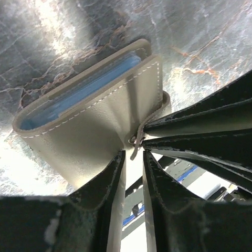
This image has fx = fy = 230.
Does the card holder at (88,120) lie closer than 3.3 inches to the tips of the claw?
Yes.
